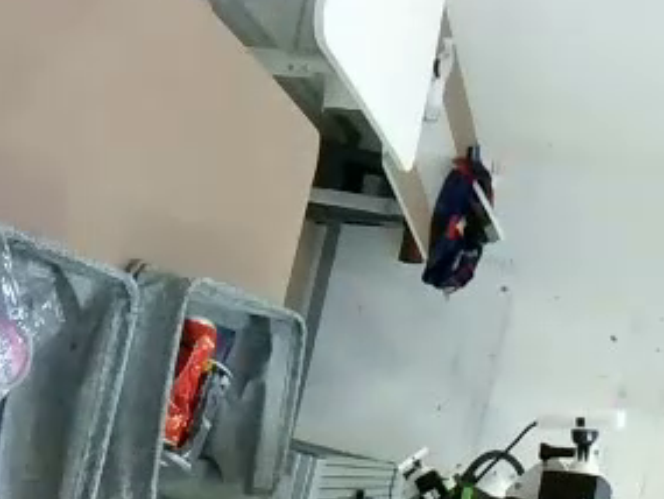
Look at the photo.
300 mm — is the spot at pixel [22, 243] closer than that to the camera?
nope

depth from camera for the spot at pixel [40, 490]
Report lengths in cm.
around 60.2 cm

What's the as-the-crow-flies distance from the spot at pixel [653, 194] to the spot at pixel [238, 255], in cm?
around 311.1 cm

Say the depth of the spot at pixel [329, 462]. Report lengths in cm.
around 204.7 cm

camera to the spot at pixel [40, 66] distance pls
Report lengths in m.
around 0.593 m

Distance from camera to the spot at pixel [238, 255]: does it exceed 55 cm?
yep

